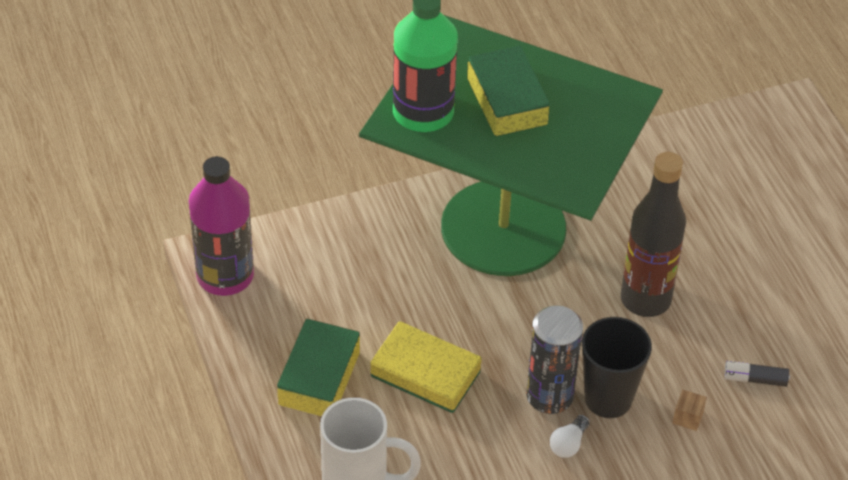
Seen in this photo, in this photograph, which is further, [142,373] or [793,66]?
[793,66]

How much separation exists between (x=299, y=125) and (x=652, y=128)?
1031mm

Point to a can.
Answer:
(554,359)

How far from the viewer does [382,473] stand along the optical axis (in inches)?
83.62

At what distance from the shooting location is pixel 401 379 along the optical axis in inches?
88.05

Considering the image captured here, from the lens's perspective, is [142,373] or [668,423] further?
[142,373]

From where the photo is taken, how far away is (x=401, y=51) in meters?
2.156

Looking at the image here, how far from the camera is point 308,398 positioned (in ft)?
7.245

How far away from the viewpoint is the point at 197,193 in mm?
2241

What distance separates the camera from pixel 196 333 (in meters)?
2.305

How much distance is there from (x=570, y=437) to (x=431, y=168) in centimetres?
124.3

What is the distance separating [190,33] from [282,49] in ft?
0.548

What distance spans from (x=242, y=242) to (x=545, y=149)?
35.7 centimetres

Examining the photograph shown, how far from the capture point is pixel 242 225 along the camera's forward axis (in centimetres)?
226.1

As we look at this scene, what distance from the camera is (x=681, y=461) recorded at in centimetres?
220.1

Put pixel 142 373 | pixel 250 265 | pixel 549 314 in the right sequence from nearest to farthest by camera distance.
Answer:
pixel 549 314, pixel 250 265, pixel 142 373

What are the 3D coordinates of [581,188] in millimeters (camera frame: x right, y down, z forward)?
(170, -55, 2184)

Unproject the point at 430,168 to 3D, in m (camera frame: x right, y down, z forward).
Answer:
(0.011, -0.119, 3.369)

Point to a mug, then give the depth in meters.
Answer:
(359, 433), 2.150 meters
